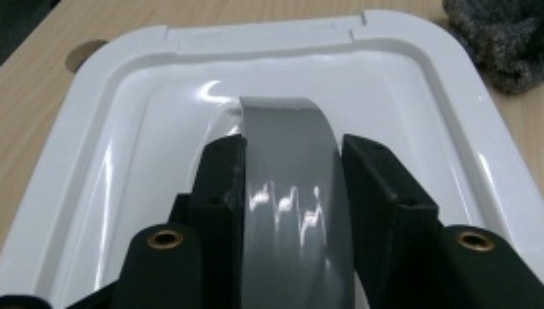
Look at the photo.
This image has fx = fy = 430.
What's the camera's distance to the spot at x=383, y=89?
Roughly 17.0 cm
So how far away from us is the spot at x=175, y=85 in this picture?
Roughly 18.1 cm
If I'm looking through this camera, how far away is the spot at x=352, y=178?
Roughly 9.5 cm
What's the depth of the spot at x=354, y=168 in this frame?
Roughly 9.3 cm
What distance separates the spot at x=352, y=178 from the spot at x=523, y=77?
Roughly 29.8 cm
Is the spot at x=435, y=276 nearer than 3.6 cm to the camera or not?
Nope
